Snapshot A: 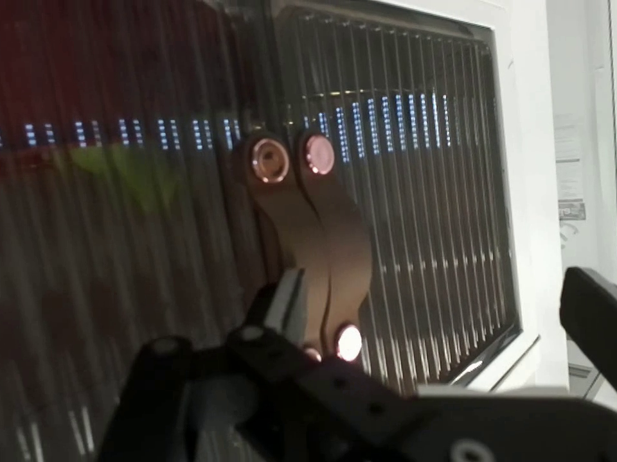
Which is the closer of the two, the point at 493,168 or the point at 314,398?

The point at 314,398.

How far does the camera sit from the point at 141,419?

8.8 cm.

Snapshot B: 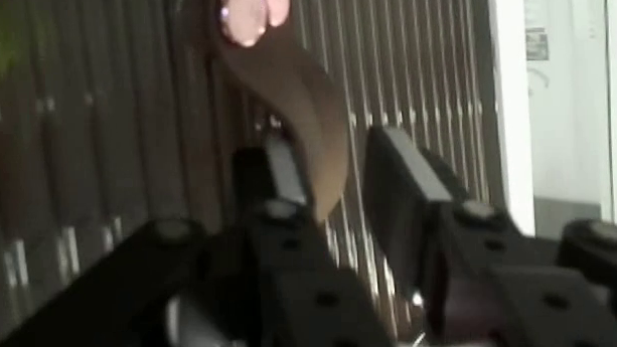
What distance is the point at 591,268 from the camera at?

12.7 cm.

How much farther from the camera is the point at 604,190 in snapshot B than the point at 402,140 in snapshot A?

134.5 cm.

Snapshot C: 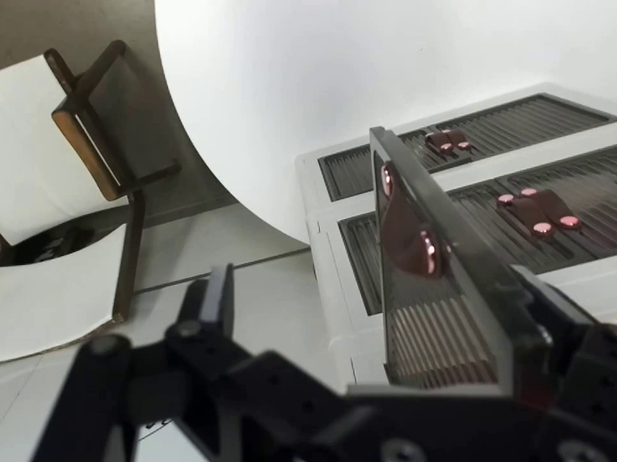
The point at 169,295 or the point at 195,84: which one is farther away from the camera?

The point at 169,295.

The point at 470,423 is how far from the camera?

9.1 cm.

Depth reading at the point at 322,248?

57.3 cm.

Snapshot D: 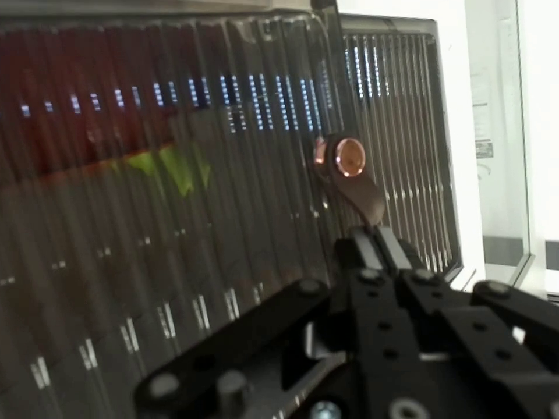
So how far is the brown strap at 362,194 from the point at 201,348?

12.2 cm.

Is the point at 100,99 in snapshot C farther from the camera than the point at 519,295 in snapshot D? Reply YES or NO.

YES.

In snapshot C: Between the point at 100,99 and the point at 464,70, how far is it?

112.4 cm.

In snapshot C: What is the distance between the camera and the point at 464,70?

86.4 cm.

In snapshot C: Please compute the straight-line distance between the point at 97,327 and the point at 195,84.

64.3 cm.

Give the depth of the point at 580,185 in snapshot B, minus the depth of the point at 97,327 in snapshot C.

50.2 cm.

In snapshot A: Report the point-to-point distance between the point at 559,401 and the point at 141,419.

8.1 cm.

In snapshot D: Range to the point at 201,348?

9.6 cm.

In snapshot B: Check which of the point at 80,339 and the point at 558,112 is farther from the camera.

The point at 558,112.

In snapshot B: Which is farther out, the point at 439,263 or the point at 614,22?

The point at 614,22.

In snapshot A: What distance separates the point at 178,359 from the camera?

10.4 cm.

